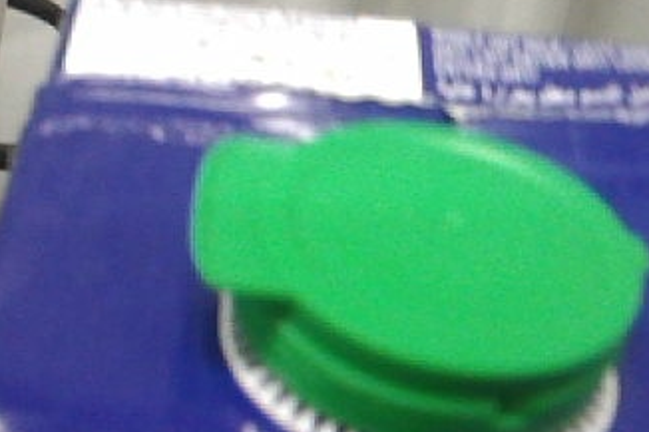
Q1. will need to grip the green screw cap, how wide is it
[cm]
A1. 3.2 cm.

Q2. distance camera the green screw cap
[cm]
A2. 6.8 cm.

